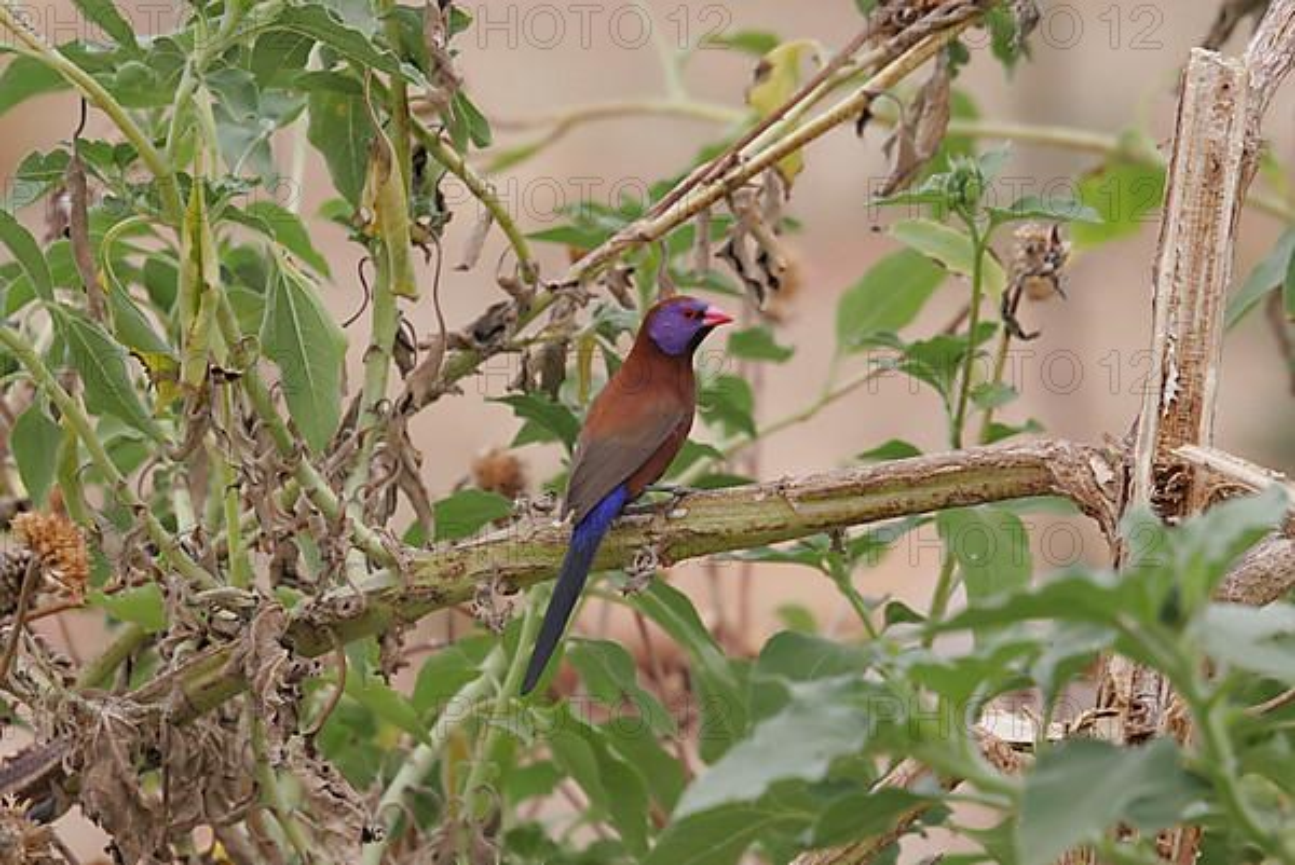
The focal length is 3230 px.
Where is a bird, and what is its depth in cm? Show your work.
Position in the image: (626, 447)
Edge pixels: (523, 693), (691, 300)
Span in pixels = √((691 - 523)² + (693 - 300)²) = 427 px
Real span ≈ 15.4 cm
Depth = focal length · real span / span in pixels = 3230 · 15.4 / 427 = 116.5 cm
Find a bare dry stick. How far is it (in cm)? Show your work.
Position in the image: (680, 536)
Edge pixels: (145, 691), (1112, 458)
Span in pixels = √((1112 - 145)² + (691 - 458)²) = 995 px
Real span ≈ 31.5 cm
Depth = focal length · real span / span in pixels = 3230 · 31.5 / 995 = 102.3 cm
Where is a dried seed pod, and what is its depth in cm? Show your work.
Position in the image: (57, 546)
Edge pixels: (26, 514), (85, 583)
Span in pixels = √((85 - 26)² + (583 - 514)²) = 91 px
Real span ≈ 3.0 cm
Depth = focal length · real span / span in pixels = 3230 · 3.0 / 91 = 106.5 cm
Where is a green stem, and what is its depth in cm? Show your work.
Position in the image: (290, 443)
Edge pixels: (216, 307), (387, 566)
Span in pixels = √((387 - 216)² + (566 - 307)²) = 310 px
Real span ≈ 9.9 cm
Depth = focal length · real span / span in pixels = 3230 · 9.9 / 310 = 103.2 cm
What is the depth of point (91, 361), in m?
1.035
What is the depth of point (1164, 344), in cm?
102.0
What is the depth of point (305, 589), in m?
1.065
